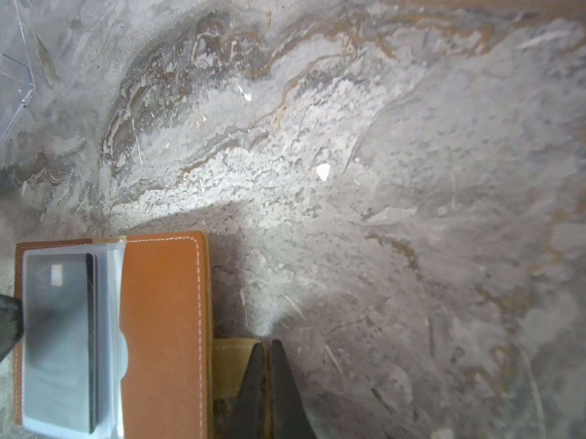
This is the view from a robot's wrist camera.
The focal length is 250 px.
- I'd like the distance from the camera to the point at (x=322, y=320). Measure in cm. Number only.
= 9.3
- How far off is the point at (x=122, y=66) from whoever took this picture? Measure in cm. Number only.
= 13.4
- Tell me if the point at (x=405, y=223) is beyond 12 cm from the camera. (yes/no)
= no
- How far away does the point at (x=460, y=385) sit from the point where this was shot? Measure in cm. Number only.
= 7.9
